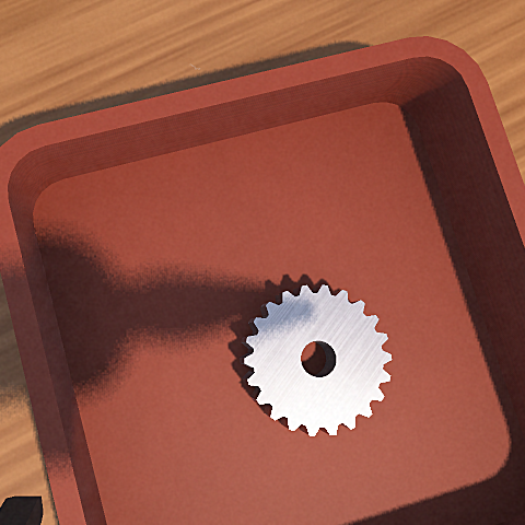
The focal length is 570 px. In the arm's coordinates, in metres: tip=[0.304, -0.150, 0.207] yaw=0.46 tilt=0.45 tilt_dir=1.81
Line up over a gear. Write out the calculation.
Gear: at (339, 373)
Spot straight below the gripper: (236, 426)
Offset right in the image ≈ 0.038 m
Offset up in the image ≈ 0.020 m
Image right, in the arm's axes = (cos(yaw), sin(yaw)) = (cos(0.46), sin(0.46)) = (0.896, 0.444)
Image up, in the arm's axes = (-sin(yaw), cos(yaw)) = (-0.444, 0.896)
Move = offset right × image right + offset up × image up = 0.038 × (0.896, 0.444) + 0.020 × (-0.444, 0.896) = (0.025, 0.035) m
New position = tip + move = (0.304, -0.150) + (0.025, 0.035) = (0.329, -0.115) m
Length of the move = √(0.025² + 0.035²) = 0.043 m
Lined up before the move (within 0.02 m)? 0.043 ≥ 0.02, so no
